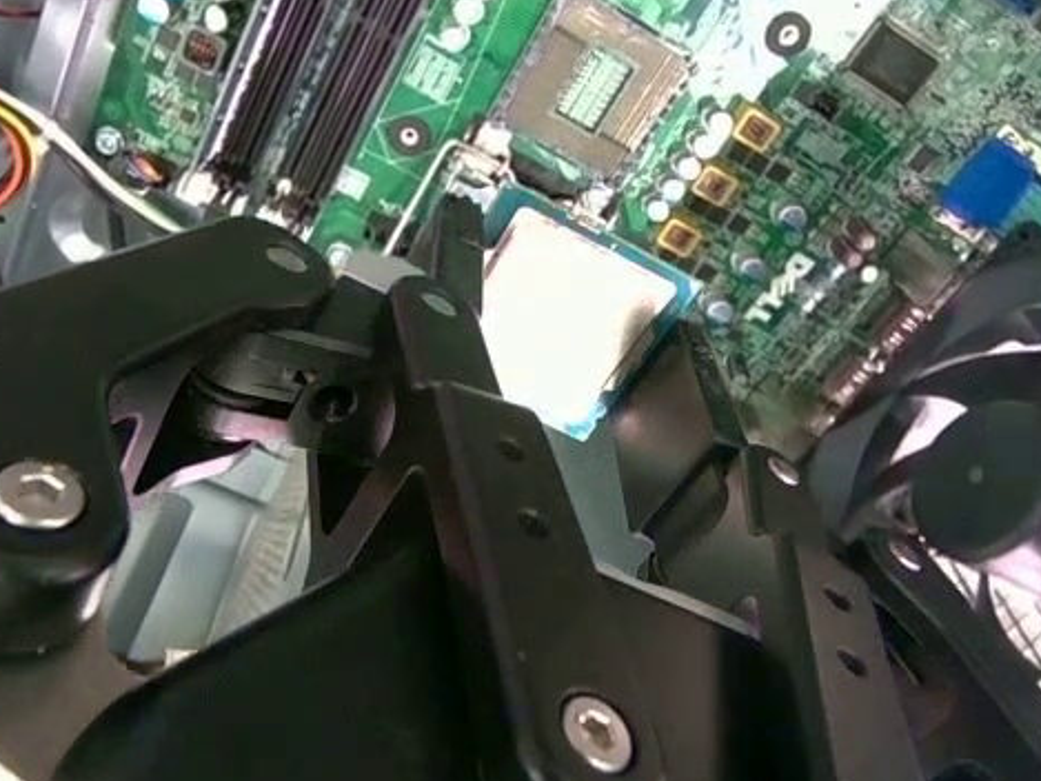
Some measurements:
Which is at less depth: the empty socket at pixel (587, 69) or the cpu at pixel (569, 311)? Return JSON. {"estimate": "cpu"}
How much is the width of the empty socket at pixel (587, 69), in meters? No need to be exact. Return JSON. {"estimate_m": 0.04}
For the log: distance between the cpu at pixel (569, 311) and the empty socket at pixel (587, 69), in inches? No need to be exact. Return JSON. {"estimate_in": 4}
